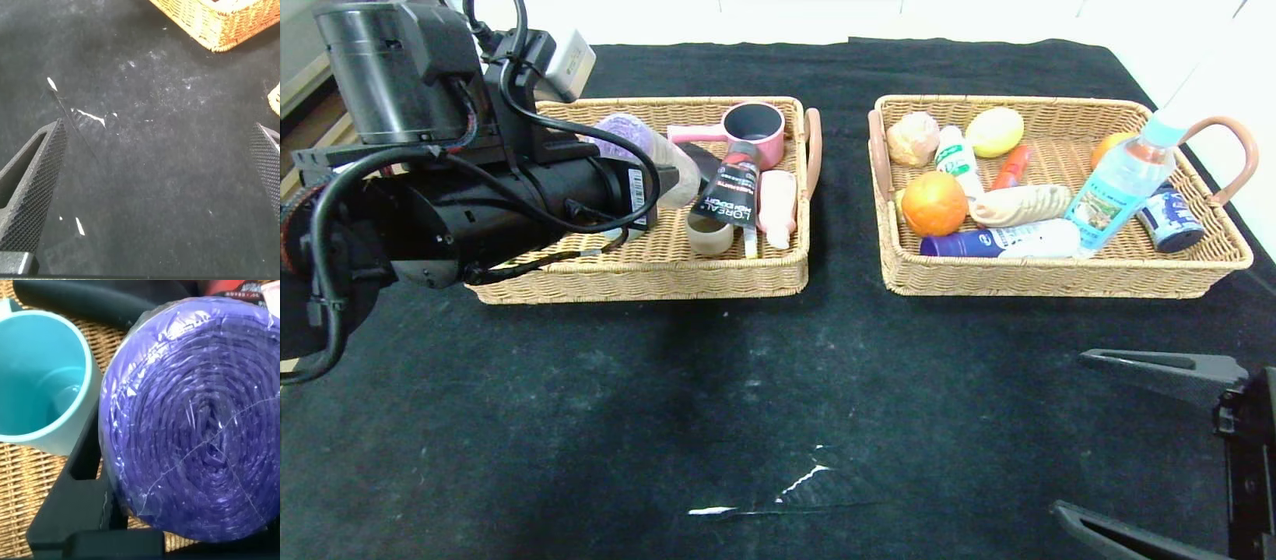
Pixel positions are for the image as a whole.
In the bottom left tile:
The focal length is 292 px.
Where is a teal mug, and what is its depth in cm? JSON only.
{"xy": [20, 383], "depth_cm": 21.5}
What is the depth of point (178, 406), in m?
0.073
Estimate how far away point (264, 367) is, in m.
0.074
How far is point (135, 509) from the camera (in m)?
0.079
